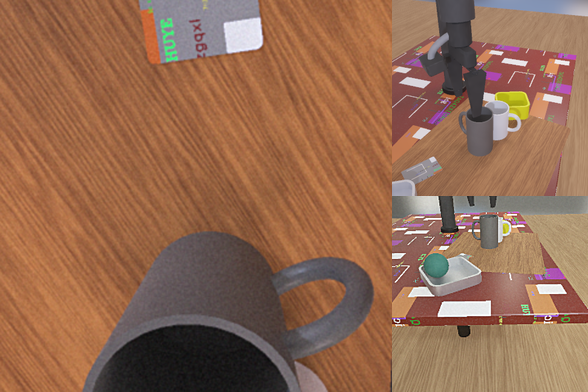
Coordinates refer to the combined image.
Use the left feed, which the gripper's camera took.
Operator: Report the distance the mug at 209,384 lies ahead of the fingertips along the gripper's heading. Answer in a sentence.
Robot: Measured along the approach axis, the fingertips are short of the mug at 209,384 by 11.5 cm.
